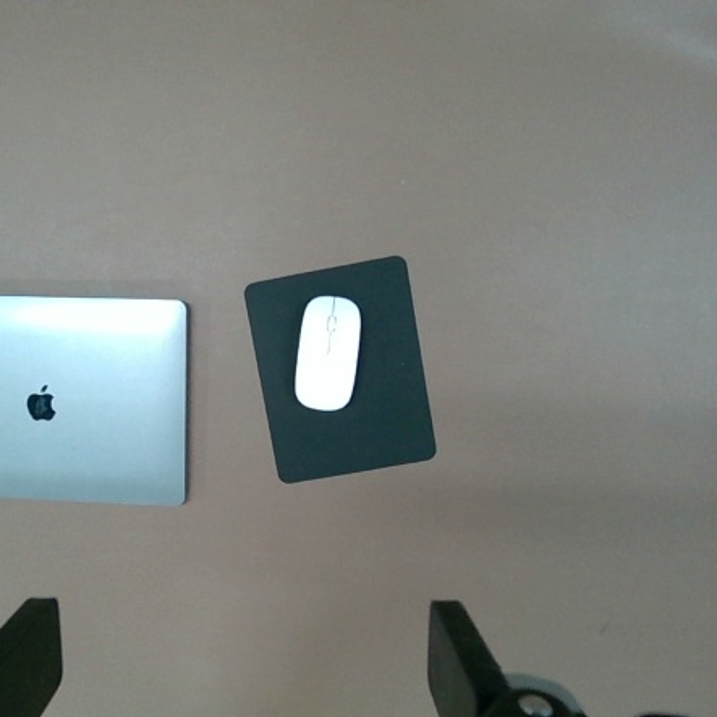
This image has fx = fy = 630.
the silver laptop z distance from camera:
64.3 cm.
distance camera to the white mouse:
60.5 cm.
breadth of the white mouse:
5.7 cm.
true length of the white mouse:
11.2 cm.
